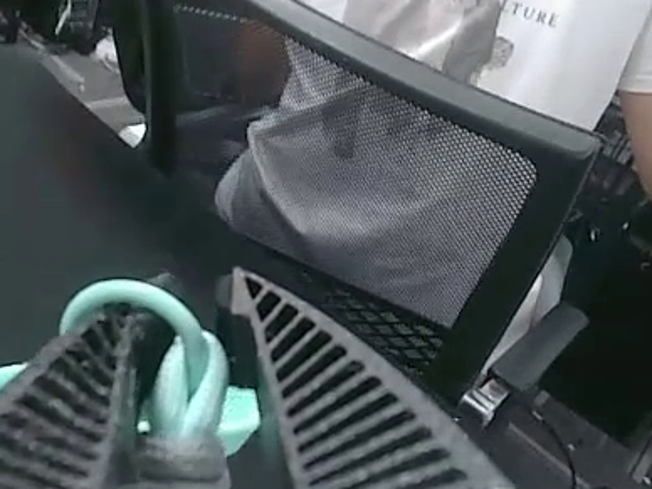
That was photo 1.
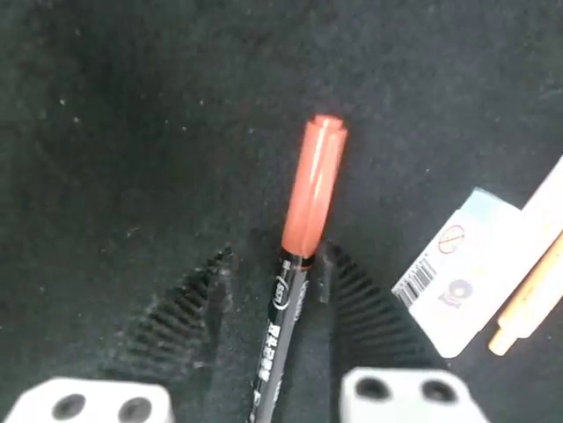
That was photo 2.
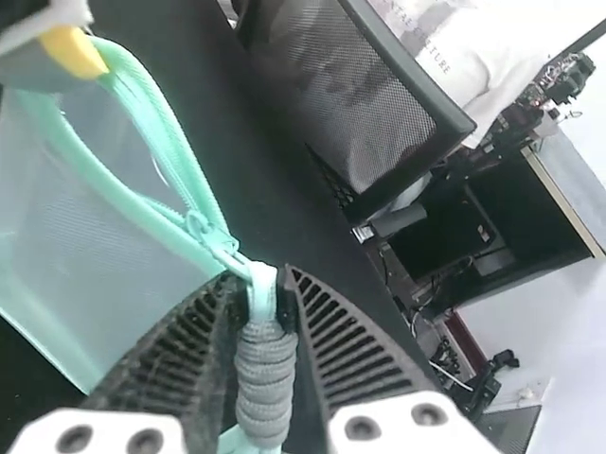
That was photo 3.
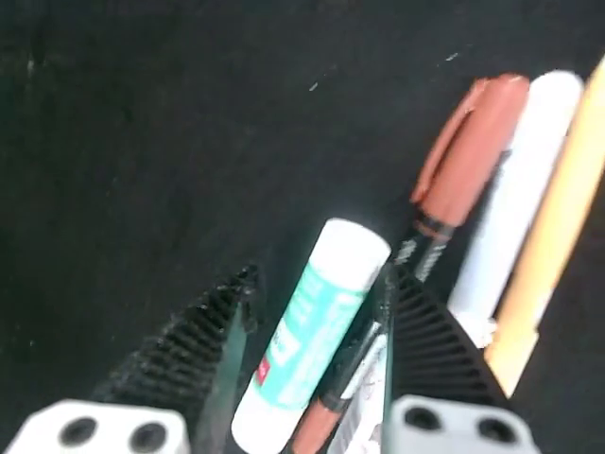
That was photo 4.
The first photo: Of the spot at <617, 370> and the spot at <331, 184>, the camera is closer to the spot at <331, 184>.
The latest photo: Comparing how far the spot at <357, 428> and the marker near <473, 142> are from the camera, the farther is the spot at <357, 428>.
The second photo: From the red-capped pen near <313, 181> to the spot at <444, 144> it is 0.042 meters.
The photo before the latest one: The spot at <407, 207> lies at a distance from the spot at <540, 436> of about 0.690 meters.
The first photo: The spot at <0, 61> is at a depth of 0.696 meters.
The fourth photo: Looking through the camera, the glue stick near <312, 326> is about 0.121 meters away.
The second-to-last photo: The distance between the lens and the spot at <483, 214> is 1.433 meters.
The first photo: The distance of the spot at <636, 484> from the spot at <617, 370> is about 0.204 meters.
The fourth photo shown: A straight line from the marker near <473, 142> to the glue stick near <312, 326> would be 0.066 meters long.
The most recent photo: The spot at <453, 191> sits 0.116 meters from the camera.
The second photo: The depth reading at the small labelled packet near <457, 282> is 0.122 meters.
